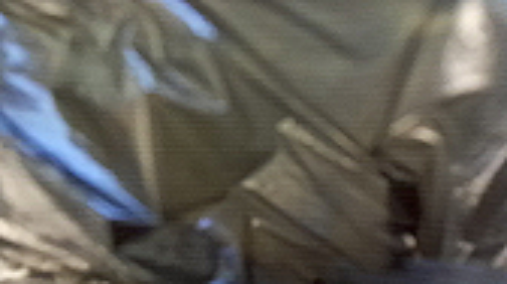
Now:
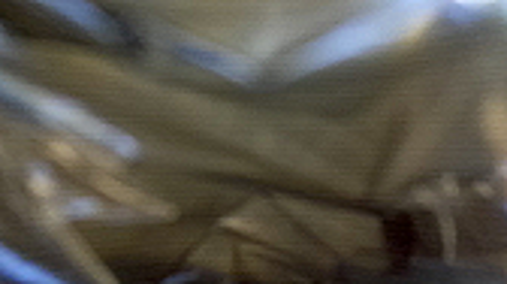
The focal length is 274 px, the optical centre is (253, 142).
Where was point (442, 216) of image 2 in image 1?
out of view
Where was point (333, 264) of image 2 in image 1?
out of view
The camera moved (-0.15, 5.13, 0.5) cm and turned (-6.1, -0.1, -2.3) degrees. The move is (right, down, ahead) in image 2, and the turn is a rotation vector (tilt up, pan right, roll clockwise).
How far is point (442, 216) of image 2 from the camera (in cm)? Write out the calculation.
In image 1: out of view, so can't triangulate
Depth ≈ 10.9 cm
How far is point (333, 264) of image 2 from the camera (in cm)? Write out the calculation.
In image 1: out of view, so can't triangulate
Depth ≈ 11.1 cm
